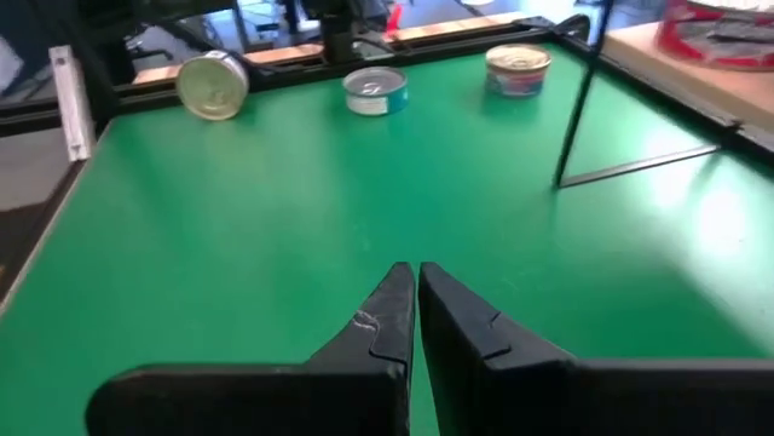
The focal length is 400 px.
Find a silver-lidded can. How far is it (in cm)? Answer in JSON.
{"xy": [213, 84], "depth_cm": 51.0}
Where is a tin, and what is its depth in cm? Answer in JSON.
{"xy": [517, 61], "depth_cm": 51.5}
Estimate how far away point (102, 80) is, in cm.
54.6
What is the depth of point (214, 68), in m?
0.500
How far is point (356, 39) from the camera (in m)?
0.627
